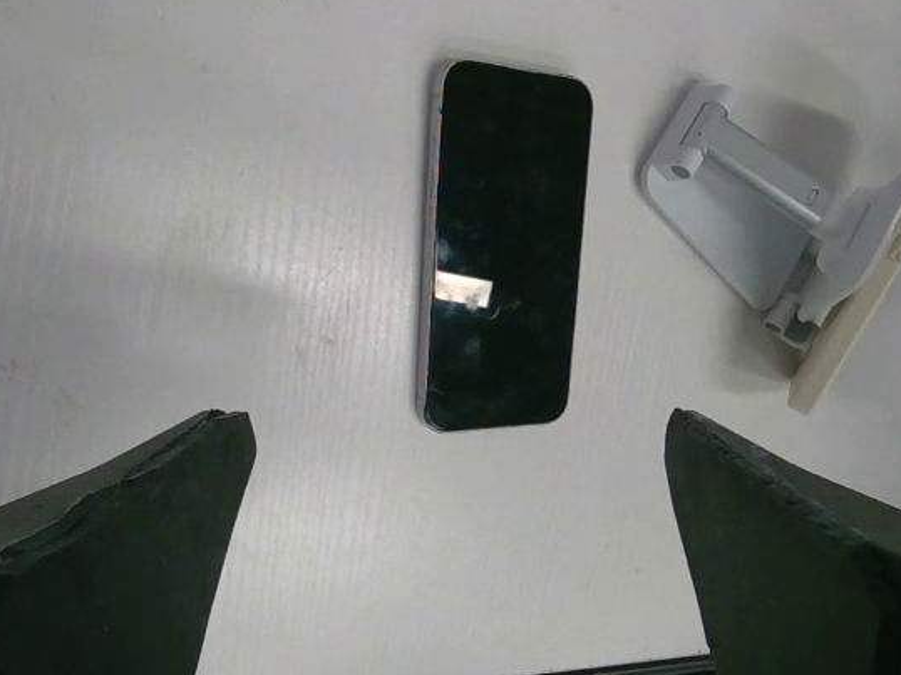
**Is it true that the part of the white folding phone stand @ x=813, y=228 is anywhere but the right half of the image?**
no

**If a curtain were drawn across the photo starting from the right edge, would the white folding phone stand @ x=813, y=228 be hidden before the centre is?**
yes

